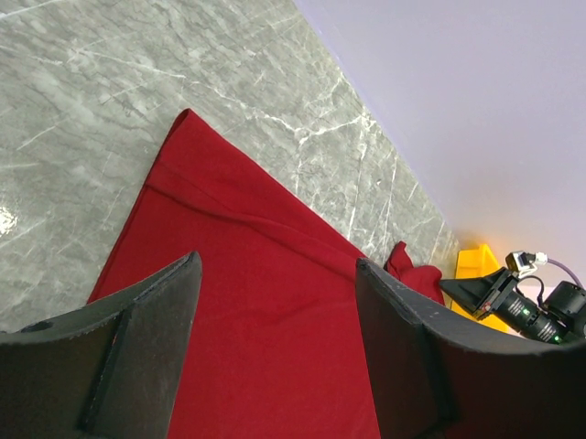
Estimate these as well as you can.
From the viewpoint of this photo, pixel (257, 142) is 16.1 in away.
By my estimate, pixel (211, 217) is 14.0 in from the camera.
The range from the camera to pixel (212, 147) is 13.8 in.
From the lens, pixel (555, 334) is about 23.1 in away.
In camera coordinates, pixel (274, 410) has a depth of 15.7 in.
The distance between the lens and pixel (484, 294) is 25.3 in.
Along the camera's viewing axis, pixel (255, 289) is 15.4 in out.
